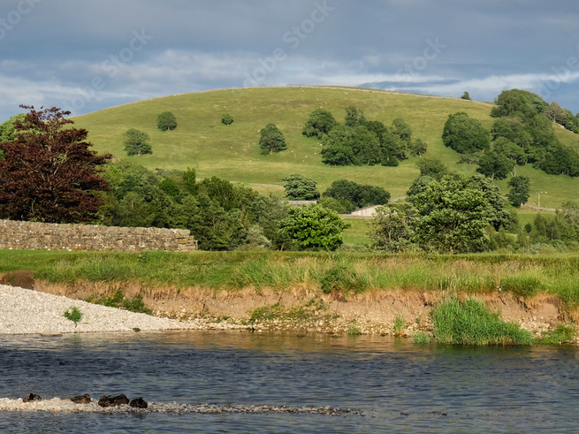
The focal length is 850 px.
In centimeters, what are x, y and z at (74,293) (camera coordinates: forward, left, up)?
(4245, 1054, -379)

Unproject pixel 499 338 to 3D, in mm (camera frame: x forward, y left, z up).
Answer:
(33949, -8449, -4888)

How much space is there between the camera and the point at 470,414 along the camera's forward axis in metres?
21.0

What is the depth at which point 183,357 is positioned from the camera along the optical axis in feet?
97.7

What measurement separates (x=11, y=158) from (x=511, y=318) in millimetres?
43136

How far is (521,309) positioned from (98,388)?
18.7 metres

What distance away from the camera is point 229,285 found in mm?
40437

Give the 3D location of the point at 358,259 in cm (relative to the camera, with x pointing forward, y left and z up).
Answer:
(4073, -331, -204)

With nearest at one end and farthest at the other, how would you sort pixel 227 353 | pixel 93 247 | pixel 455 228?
1. pixel 227 353
2. pixel 93 247
3. pixel 455 228

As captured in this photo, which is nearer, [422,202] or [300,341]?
[300,341]

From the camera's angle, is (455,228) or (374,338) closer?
(374,338)

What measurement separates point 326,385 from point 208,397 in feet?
11.7

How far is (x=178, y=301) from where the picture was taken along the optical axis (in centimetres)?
4096

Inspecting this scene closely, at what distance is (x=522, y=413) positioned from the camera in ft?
68.9

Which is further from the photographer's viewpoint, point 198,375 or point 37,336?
point 37,336

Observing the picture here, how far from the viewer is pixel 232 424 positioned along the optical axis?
20.0m

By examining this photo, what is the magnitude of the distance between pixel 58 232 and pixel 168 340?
1052 inches

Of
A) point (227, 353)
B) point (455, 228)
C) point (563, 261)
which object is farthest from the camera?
point (455, 228)

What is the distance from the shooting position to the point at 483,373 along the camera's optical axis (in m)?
26.6

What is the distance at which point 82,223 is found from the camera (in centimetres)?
6476

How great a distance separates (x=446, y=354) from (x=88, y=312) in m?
17.0

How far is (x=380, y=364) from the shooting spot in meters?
28.3

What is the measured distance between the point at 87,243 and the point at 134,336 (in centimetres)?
2396
